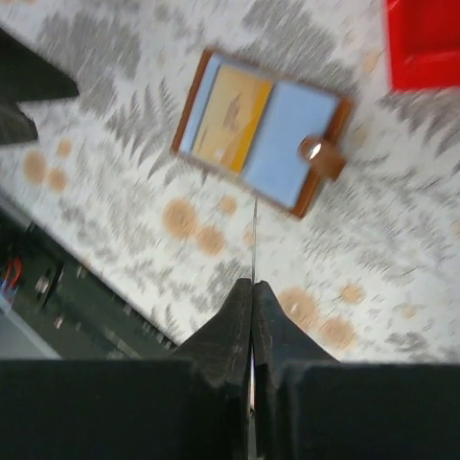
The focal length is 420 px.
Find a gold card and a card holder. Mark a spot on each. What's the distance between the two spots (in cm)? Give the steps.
Gold card: pixel (239, 96), depth ~ 36.7 cm
Card holder: pixel (262, 125), depth ~ 36.0 cm
Gap in the image plane ~ 3.4 cm
Depth gap = 36.7 - 36.0 = 0.7 cm
Distance = sqrt(gap in the image plane**2 + depth gap**2) = sqrt(3.4**2 + 0.7**2) = 3.5 cm
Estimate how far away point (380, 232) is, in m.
0.341
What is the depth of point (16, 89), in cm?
23.1
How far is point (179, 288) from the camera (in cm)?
42.7
